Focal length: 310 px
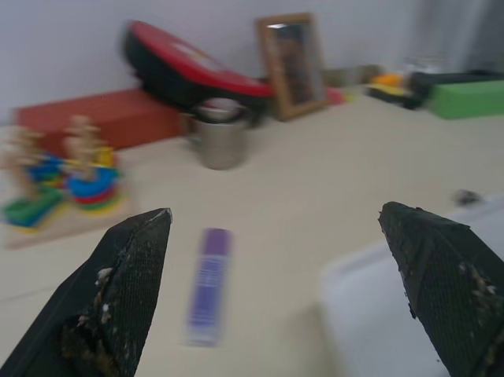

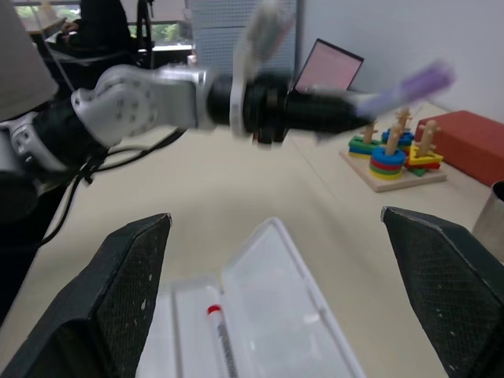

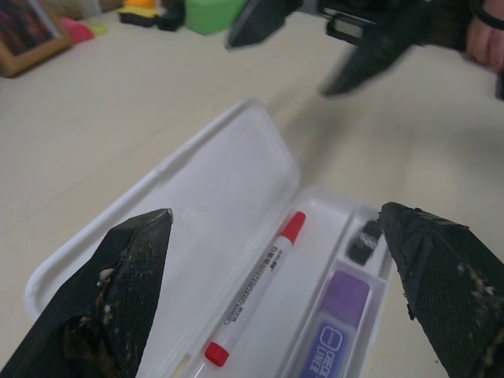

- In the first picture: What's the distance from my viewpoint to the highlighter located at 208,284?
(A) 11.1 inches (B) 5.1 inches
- A
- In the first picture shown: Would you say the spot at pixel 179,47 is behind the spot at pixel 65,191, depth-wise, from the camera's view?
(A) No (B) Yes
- B
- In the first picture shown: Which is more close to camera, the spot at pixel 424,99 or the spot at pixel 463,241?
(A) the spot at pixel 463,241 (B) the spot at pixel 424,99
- A
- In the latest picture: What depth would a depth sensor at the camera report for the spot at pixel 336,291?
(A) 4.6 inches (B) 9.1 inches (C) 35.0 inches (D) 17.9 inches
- B
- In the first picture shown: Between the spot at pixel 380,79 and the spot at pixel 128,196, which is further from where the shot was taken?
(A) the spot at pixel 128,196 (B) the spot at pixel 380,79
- B
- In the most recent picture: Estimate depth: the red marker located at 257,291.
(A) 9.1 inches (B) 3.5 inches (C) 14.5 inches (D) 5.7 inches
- A
